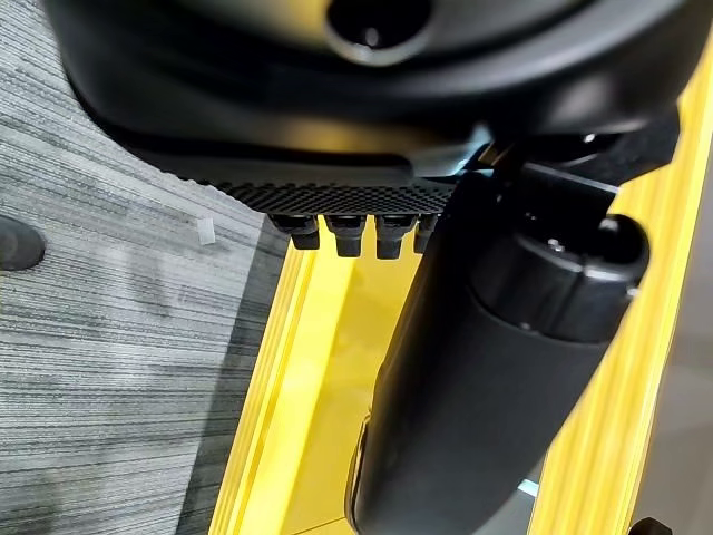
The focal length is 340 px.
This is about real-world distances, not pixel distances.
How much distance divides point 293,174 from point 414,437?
2.44 inches

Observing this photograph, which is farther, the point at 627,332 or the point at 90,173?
the point at 90,173

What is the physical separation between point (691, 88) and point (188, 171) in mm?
287

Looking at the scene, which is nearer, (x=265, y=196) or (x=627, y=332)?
(x=265, y=196)

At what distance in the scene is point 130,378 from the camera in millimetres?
509

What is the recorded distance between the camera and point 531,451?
7.1 cm

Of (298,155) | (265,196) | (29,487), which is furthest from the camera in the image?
(29,487)

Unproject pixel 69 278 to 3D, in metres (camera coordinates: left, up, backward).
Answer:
(0.403, 0.004, -0.449)

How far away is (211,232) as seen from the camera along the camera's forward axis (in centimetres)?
56.2

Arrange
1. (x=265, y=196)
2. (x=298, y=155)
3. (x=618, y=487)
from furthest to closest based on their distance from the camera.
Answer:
(x=618, y=487), (x=265, y=196), (x=298, y=155)

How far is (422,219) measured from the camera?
0.481ft

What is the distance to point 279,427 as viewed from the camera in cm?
46.6

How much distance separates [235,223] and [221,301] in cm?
13.8

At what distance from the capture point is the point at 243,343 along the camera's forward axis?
0.62m

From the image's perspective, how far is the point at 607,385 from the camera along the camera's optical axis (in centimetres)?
17.0

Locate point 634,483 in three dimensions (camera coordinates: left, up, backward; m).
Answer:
(-0.129, -0.099, -0.163)

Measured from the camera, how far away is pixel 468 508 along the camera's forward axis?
0.08 metres

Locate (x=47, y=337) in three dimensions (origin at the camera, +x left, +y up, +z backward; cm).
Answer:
(42.7, -7.4, -44.1)

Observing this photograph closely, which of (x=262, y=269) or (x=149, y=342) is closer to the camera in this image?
(x=149, y=342)

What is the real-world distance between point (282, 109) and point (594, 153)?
0.05 metres

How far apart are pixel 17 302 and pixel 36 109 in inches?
9.46

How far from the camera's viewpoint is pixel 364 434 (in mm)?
93

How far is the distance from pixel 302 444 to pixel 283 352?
0.15 metres
